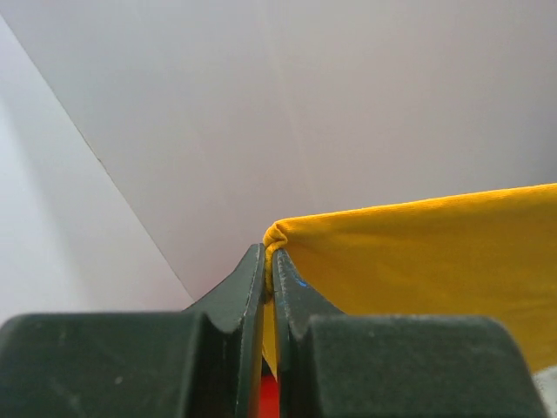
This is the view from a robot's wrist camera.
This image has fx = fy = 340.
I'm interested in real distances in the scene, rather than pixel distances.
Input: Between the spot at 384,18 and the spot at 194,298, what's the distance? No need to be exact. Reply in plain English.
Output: Estimated: 753 mm.
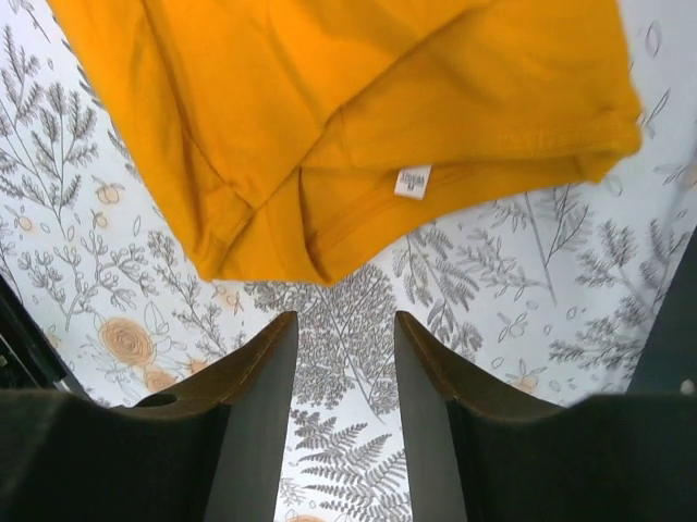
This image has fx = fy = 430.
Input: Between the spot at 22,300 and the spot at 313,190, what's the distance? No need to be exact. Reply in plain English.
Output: Estimated: 231 mm.
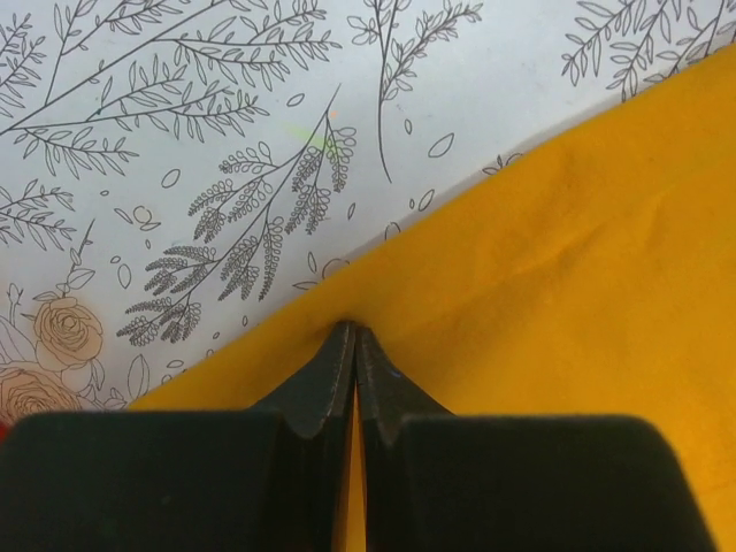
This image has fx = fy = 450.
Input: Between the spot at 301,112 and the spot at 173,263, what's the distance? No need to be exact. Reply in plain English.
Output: Estimated: 66 mm.
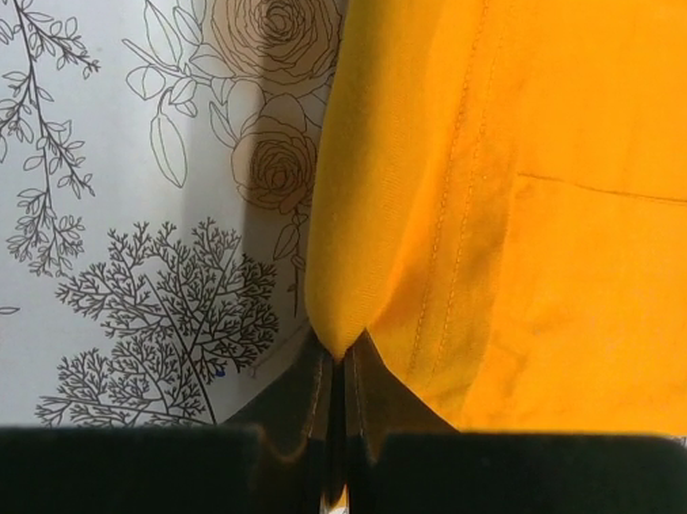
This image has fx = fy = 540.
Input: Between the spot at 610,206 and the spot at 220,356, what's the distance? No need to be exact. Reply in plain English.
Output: Estimated: 149 mm.
